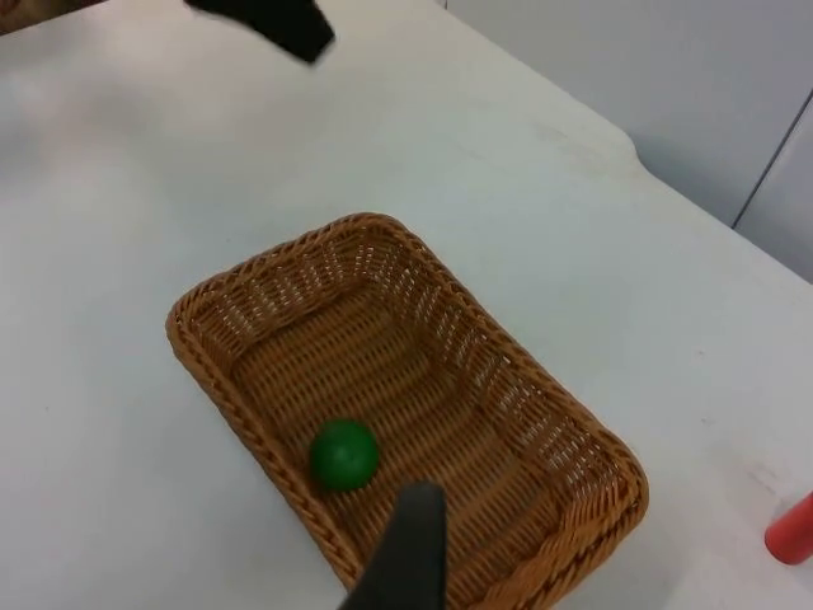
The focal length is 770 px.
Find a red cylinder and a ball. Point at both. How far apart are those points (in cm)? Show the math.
Red cylinder: pixel (790, 529), depth ≈ 49.6 cm
Ball: pixel (342, 454), depth ≈ 48.3 cm
Offset in the image plane ≈ 28.8 cm
Depth offset = 49.6 − 48.3 = 1.3 cm
Total distance = √(offset in the image plane² + depth offset²) = √(28.8² + 1.3²) = 28.8 cm
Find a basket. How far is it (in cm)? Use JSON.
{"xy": [546, 420], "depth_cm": 51.4}
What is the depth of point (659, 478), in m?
0.546
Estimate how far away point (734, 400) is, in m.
0.595
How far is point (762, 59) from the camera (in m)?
0.651
